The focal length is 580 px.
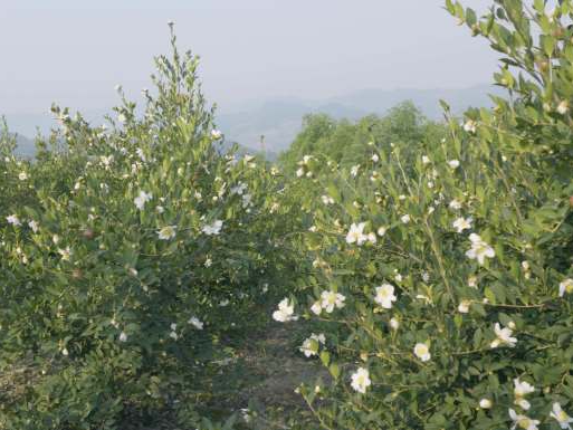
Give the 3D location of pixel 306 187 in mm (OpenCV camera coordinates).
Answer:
(414, -583, 12197)

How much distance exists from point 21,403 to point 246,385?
7.17 feet

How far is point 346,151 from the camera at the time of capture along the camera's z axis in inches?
1292

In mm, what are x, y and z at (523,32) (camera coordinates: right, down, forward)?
(944, -728, 2386)

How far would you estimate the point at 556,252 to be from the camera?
2738 millimetres

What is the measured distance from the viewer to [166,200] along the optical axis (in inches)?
159

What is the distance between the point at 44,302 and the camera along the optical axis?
417 cm

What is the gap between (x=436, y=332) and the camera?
2.86m

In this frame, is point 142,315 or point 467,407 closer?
point 467,407

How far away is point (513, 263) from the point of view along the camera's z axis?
8.28 ft

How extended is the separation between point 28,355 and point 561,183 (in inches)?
239

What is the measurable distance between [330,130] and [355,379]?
3754 cm

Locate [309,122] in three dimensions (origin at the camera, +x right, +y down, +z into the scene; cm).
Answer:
(161, -643, 4056)

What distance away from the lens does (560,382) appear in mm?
2665

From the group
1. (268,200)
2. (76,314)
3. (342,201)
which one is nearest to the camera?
(342,201)

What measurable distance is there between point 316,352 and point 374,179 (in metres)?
1.29

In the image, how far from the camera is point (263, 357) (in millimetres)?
7362

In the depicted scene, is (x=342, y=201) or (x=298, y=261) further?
(x=298, y=261)

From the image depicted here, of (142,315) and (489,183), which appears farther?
(142,315)

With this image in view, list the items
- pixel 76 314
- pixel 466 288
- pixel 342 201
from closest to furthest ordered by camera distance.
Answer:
1. pixel 466 288
2. pixel 342 201
3. pixel 76 314

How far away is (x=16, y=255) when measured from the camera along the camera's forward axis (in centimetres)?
422

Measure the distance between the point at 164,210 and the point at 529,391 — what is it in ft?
7.54

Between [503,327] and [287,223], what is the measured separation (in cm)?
521
